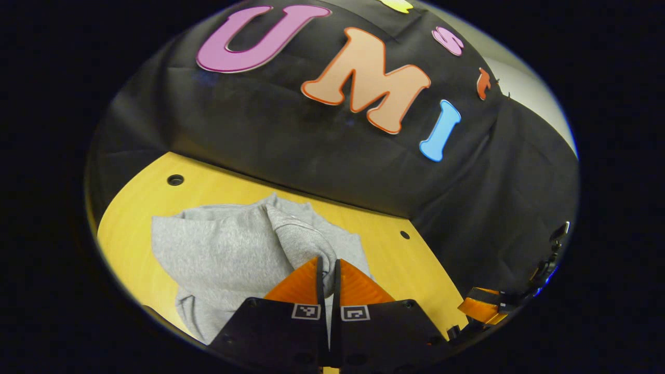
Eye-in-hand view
How far off is pixel (x=310, y=153) from whoever took this picture?
(A) 89 centimetres
(B) 44 centimetres
(C) 11 centimetres
(D) 22 centimetres
B
does pixel (x=357, y=139) sit closer to the lens than pixel (x=298, y=257) does
(A) No
(B) Yes
A
Where along the depth axis is pixel (x=282, y=198), counting from the camera?
(A) 7 centimetres
(B) 25 centimetres
(C) 49 centimetres
(D) 13 centimetres
C
Nearer to camera: pixel (x=414, y=159), or pixel (x=276, y=148)?
(A) pixel (x=276, y=148)
(B) pixel (x=414, y=159)
A
Need depth of pixel (x=318, y=244) from the camera.
(A) 16 centimetres
(B) 34 centimetres
A
Determine the distance from pixel (x=414, y=159) to pixel (x=310, y=153).
(A) 68 centimetres
(B) 35 centimetres
B
